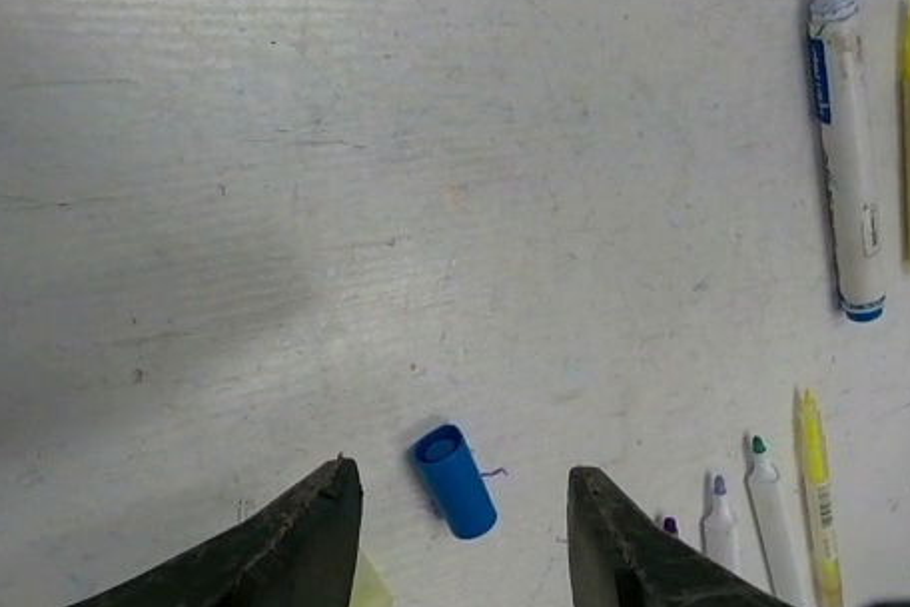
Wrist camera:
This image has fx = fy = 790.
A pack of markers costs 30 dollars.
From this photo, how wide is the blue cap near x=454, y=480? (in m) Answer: 0.015
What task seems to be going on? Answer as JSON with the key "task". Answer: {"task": "picking up a marker cap"}
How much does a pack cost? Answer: 30 dollars
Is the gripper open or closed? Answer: It's open.
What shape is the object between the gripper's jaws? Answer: A cylinder.
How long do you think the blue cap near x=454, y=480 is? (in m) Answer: 0.033
